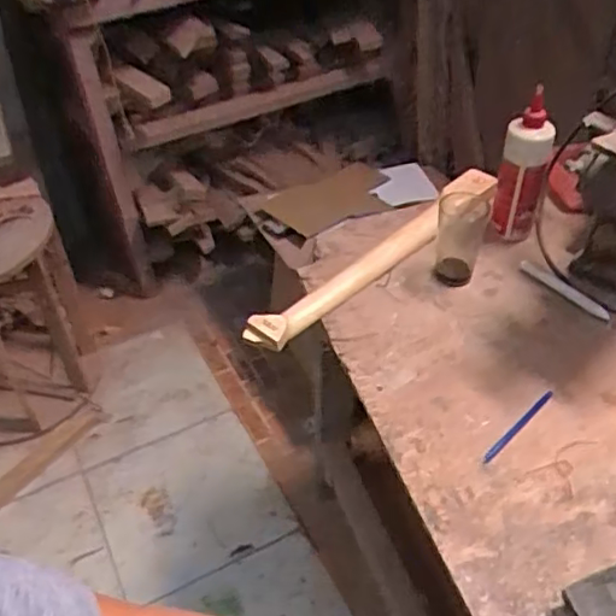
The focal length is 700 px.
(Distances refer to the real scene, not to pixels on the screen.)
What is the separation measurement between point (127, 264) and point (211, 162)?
399mm

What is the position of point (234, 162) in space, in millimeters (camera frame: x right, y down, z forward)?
(-215, -425, 2045)

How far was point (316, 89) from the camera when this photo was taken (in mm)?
2000

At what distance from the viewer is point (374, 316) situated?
0.99 meters

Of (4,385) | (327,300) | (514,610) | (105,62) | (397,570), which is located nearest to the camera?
(514,610)

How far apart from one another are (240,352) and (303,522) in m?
0.54

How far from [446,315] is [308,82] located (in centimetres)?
115.0

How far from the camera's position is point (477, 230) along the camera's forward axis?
41.53 inches

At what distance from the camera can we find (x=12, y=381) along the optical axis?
180.8cm

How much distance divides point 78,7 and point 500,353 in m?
1.23

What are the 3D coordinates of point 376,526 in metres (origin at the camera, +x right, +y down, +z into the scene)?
(0.148, 0.471, 1.506)

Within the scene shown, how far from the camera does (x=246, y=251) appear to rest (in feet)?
6.86

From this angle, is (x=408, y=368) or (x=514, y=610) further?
(x=408, y=368)

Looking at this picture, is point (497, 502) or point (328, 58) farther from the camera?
point (328, 58)

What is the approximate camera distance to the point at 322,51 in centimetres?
196.1

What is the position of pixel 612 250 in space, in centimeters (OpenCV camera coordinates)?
(42.4, -8.0, 98.2)

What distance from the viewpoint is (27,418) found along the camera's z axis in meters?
1.78

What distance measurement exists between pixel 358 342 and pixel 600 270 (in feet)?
1.22

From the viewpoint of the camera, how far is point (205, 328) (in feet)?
6.72

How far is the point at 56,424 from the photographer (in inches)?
69.69

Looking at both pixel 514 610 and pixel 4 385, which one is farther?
pixel 4 385

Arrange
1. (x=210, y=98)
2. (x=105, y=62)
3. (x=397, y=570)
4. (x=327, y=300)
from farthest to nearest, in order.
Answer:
(x=210, y=98)
(x=105, y=62)
(x=397, y=570)
(x=327, y=300)

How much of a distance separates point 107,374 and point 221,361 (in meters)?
0.31
